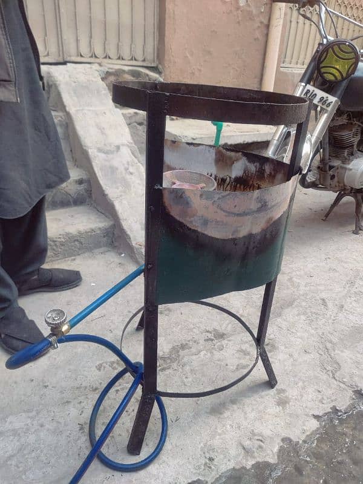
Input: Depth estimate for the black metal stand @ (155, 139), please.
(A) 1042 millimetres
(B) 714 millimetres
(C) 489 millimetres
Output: (A) 1042 millimetres
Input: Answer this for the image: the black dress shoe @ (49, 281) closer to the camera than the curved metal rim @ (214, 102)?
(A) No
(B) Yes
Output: (A) No
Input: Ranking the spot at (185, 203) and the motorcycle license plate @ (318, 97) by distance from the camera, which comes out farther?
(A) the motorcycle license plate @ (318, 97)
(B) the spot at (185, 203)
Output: (A) the motorcycle license plate @ (318, 97)
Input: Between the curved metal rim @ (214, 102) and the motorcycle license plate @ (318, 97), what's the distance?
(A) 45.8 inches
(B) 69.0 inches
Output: (A) 45.8 inches
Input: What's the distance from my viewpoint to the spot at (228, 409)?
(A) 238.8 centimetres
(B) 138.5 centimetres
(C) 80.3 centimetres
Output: (B) 138.5 centimetres
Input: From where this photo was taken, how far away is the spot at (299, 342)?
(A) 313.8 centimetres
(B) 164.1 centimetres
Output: (B) 164.1 centimetres
